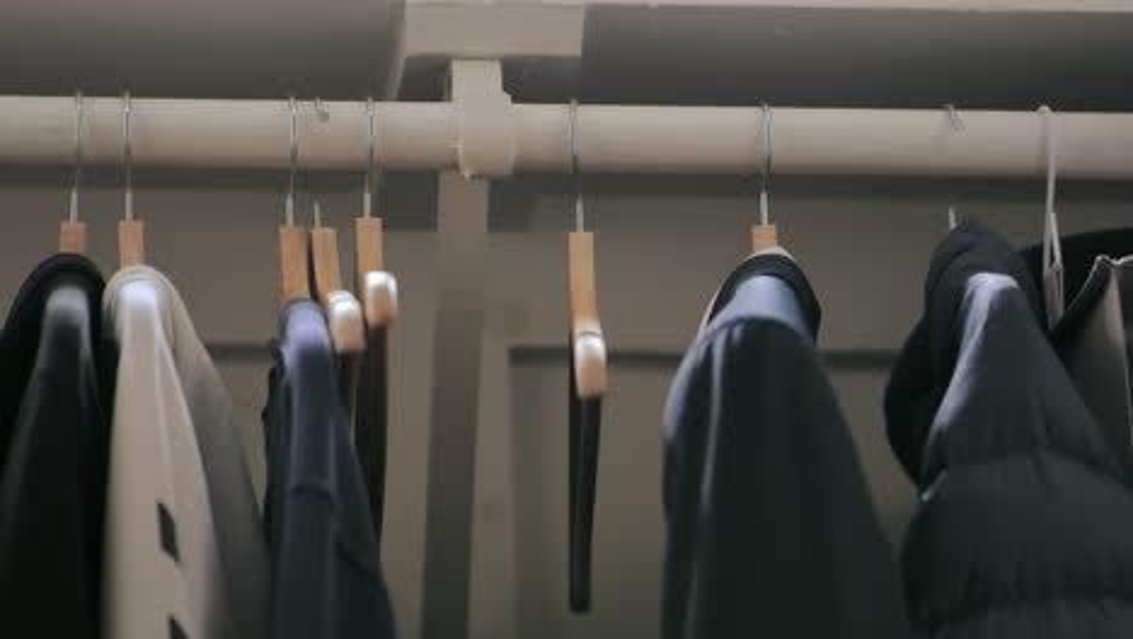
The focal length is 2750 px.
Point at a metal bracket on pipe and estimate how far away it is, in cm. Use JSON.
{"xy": [482, 119], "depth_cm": 148.0}
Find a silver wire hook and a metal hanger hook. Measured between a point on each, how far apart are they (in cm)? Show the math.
Silver wire hook: pixel (574, 170), depth ≈ 149.3 cm
Metal hanger hook: pixel (1051, 192), depth ≈ 150.5 cm
Difference across the image ≈ 26.1 cm
Depth difference = 150.5 - 149.3 = 1.2 cm
Total distance = √(difference across the image² + depth difference²) = √(26.1² + 1.2²) = 26.1 cm
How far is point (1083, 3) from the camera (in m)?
1.552
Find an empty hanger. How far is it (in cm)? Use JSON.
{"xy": [582, 390], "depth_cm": 136.1}
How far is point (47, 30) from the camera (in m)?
1.558
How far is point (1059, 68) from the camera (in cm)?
163.1
